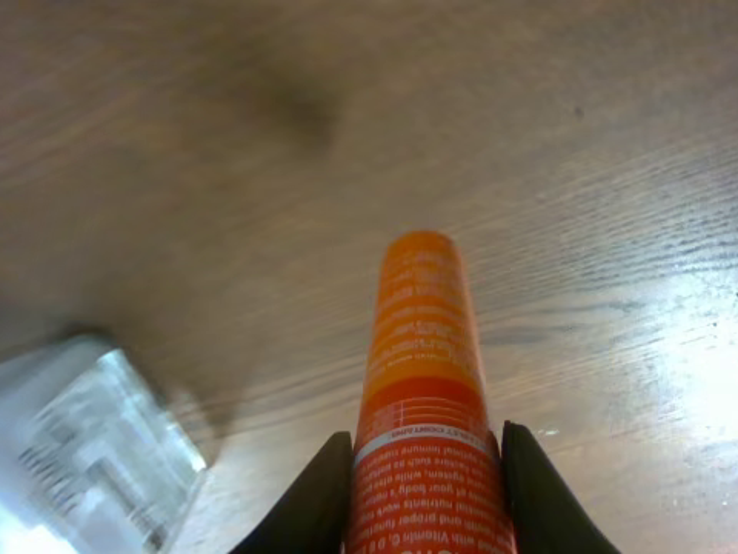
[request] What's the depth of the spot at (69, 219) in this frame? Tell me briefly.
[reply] About 25.3cm.
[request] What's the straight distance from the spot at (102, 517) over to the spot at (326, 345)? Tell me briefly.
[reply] Estimated: 12.4cm.
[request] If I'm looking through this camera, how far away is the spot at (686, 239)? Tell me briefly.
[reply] Roughly 21.8cm.
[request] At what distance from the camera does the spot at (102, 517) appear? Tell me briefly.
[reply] Looks like 22.7cm.
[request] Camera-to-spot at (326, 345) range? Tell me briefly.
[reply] 26.5cm or so.
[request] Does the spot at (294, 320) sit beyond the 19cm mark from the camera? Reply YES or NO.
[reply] YES.
